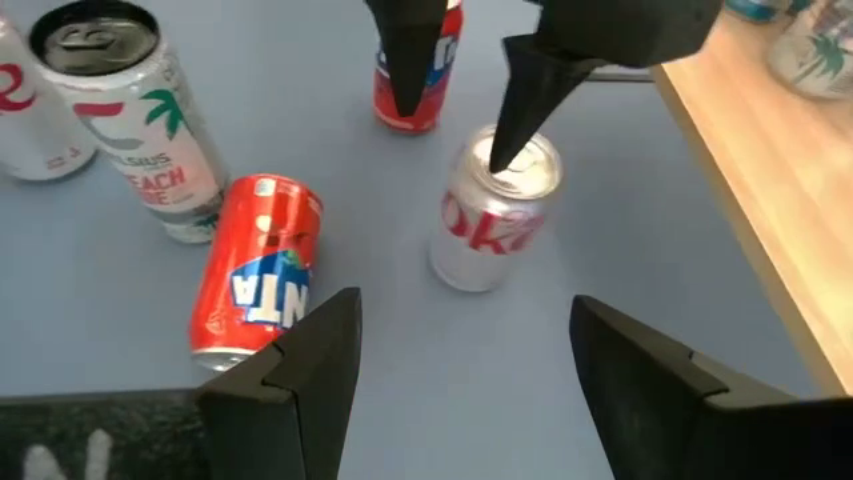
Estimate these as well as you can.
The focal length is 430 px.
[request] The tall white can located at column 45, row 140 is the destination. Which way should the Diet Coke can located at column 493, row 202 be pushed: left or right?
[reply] Left.
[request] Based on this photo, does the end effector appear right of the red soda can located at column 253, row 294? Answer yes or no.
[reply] Yes.
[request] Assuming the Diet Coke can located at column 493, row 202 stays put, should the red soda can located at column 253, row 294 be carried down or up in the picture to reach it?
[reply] Up.
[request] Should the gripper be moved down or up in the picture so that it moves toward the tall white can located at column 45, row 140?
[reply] Up.
